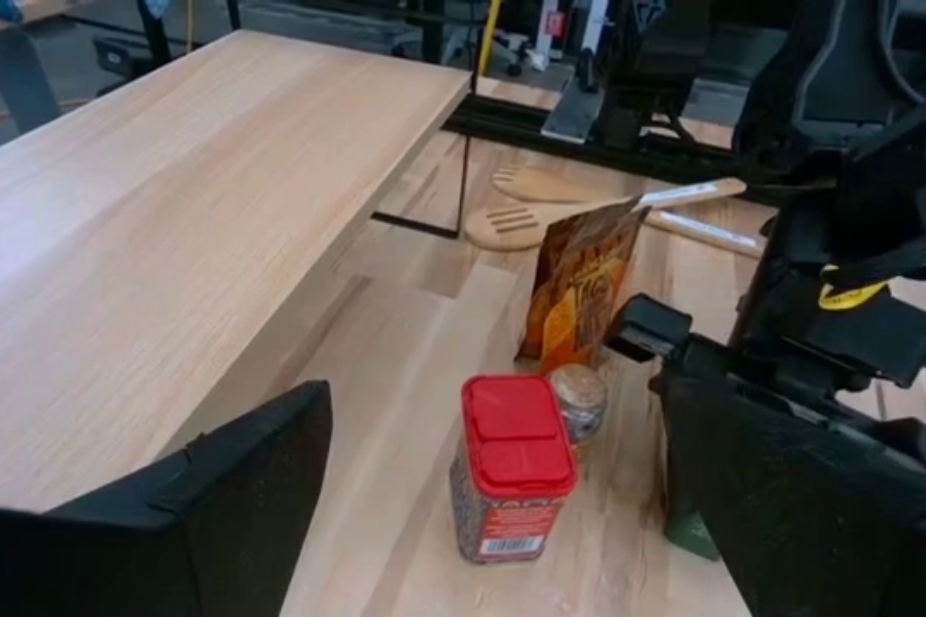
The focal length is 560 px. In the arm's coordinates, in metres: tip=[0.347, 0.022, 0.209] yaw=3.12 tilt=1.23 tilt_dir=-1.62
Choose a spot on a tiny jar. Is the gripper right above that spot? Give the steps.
Tiny jar: pixel (580, 398)
Going straight down, the gripper lands at: (456, 568)
Offset right in the picture ≈ 0.080 m
Offset up in the picture ≈ 0.139 m
Picture right, in the arm's axes = (cos(yaw), sin(yaw)) = (cos(3.12), sin(3.12)) = (-1.000, 0.022)
Picture up, in the arm's axes = (-sin(yaw), cos(yaw)) = (-0.022, -1.000)
Move = offset right × picture right + offset up × picture up = 0.080 × (-1.000, 0.022) + 0.139 × (-0.022, -1.000) = (-0.083, -0.137) m
New position = tip + move = (0.347, 0.022) + (-0.083, -0.137) = (0.264, -0.115) m
Distance to move = √((-0.083)² + (-0.137)²) = 0.160 m
Lined up (within 0.02 m)? 0.160 ≥ 0.02, so no
